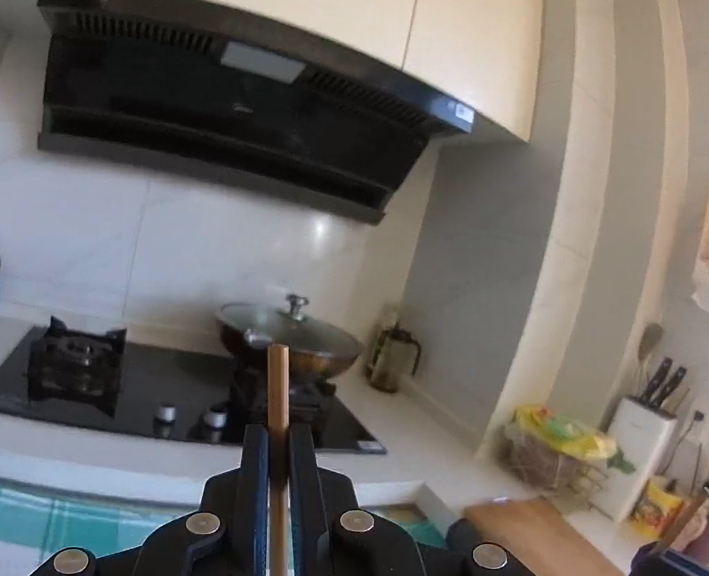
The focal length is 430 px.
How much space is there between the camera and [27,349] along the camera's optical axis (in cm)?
68.7

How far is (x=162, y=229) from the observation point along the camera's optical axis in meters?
0.982

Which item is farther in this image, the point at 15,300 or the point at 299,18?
the point at 15,300

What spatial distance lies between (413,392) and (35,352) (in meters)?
0.940

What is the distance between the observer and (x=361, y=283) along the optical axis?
1.263 meters

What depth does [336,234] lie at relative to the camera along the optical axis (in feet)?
3.926

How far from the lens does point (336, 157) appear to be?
0.995 metres

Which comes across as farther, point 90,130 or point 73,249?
point 73,249

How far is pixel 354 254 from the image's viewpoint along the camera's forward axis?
1.235 metres

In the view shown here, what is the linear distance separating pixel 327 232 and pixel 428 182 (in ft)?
1.223

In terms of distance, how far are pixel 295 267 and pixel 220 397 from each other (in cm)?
45.8

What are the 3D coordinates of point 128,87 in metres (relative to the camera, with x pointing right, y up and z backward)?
(-0.441, 0.430, -0.728)

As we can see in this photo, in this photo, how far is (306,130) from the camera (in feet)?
3.037

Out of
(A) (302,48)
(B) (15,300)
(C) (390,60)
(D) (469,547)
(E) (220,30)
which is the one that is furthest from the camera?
(B) (15,300)

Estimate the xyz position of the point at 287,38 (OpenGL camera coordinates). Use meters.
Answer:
(-0.099, 0.452, -0.674)

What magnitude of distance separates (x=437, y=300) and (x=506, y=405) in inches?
14.48

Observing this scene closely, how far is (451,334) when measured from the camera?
43.03 inches
